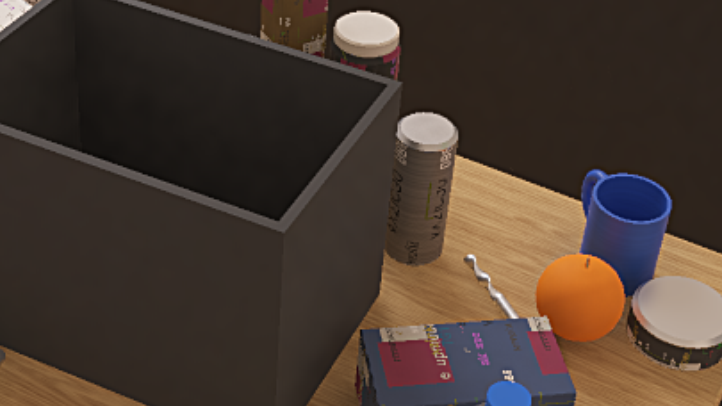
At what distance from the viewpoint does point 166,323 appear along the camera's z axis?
1010 millimetres

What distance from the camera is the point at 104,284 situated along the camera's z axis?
1015 millimetres

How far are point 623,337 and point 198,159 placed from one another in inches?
15.29

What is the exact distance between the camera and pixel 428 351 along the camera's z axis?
1.054 metres

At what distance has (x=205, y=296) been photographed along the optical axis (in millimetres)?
975

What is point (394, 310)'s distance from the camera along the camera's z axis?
117.7 cm

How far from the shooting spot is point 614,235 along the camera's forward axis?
1171 millimetres

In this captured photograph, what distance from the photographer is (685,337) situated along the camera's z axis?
1126 millimetres

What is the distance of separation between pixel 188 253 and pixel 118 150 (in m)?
0.284

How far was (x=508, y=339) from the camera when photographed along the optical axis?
42.15 inches

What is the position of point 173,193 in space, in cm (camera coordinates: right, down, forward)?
(-12.5, -0.7, 93.1)

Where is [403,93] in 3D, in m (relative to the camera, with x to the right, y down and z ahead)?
(0.055, -0.140, 1.767)

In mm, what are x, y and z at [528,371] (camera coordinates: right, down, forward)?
(126, 126, 1046)

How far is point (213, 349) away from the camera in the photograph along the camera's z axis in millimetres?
1005
